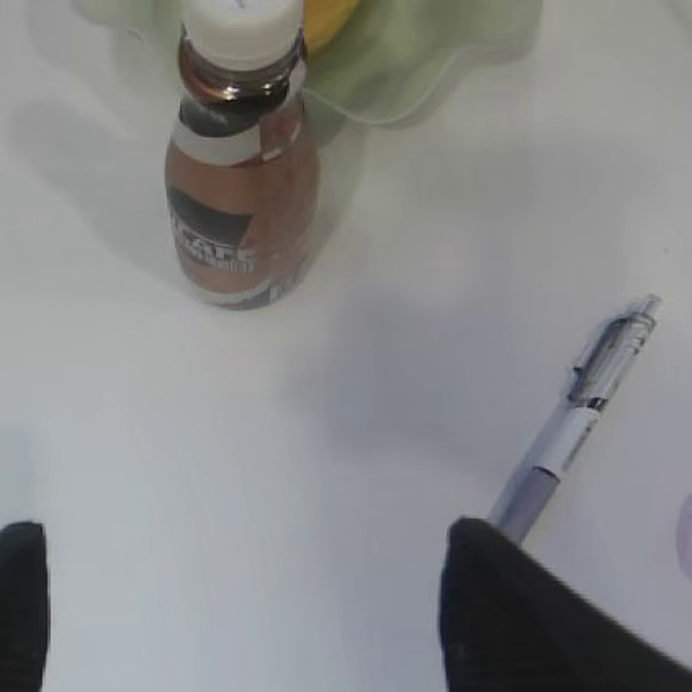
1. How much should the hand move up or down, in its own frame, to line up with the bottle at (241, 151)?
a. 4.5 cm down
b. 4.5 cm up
b. 4.5 cm up
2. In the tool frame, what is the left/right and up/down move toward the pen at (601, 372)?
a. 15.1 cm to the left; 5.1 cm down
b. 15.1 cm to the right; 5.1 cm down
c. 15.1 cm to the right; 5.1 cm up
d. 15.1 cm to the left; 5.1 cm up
b. 15.1 cm to the right; 5.1 cm down
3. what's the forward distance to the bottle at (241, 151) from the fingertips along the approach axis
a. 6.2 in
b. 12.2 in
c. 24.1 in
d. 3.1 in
a. 6.2 in
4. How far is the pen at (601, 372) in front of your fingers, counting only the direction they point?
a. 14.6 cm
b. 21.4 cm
b. 21.4 cm
